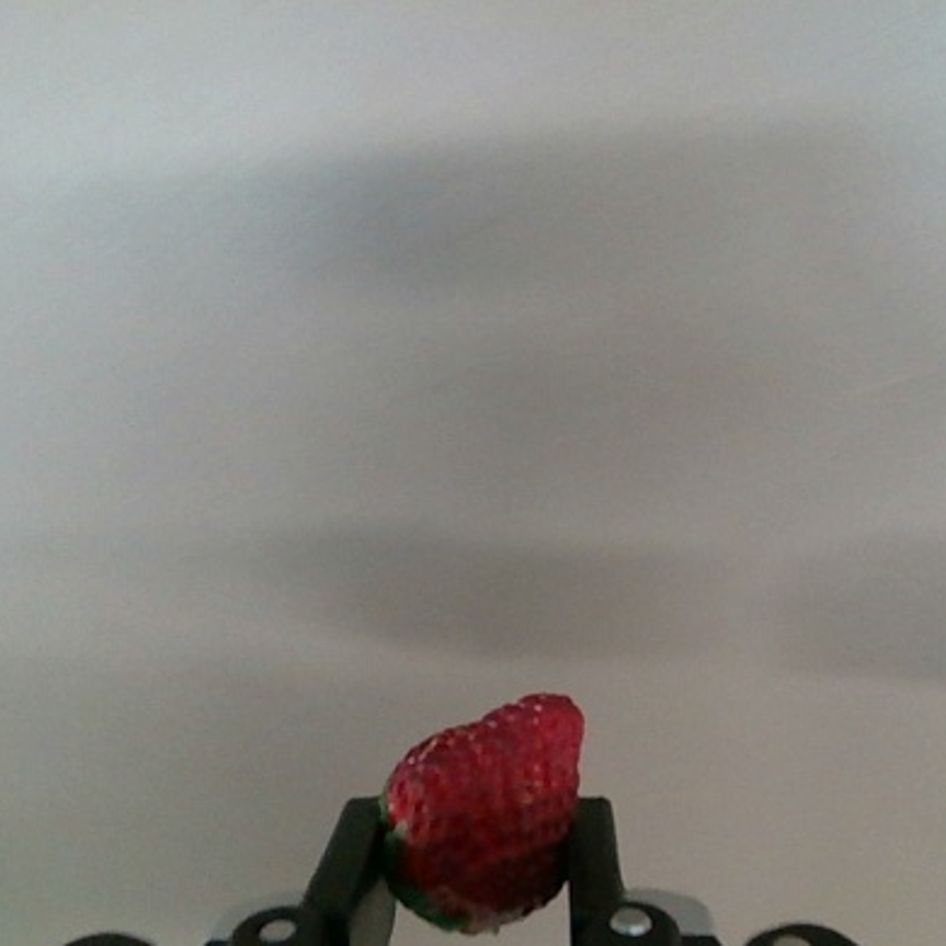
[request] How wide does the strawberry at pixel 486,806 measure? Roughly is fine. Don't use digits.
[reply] Three centimetres.
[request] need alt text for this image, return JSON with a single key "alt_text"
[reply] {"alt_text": "A red strawberry held between the dark fingers of a gripper against a plain, pale background"}
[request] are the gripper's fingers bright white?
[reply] No, they're dark, nearly black.
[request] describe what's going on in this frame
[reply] A dark two-finger gripper at the bottom of the frame has a red strawberry between its fingers. Behind it is a plain, pale grey-beige surface with soft, blurry shadows. Nothing else stands out in the view.
